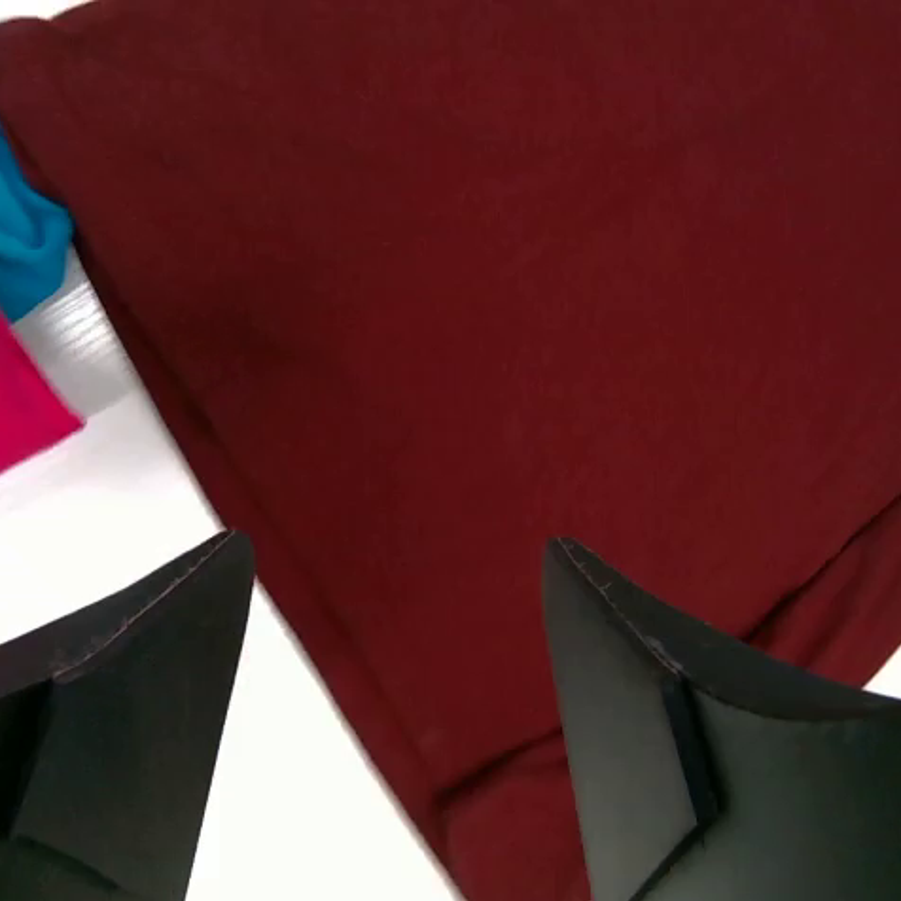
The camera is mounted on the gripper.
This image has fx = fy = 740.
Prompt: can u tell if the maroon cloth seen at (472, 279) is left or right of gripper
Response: The maroon cloth seen at (472, 279)? right.

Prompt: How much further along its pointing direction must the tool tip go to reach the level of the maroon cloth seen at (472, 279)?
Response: Close to 133 mm.

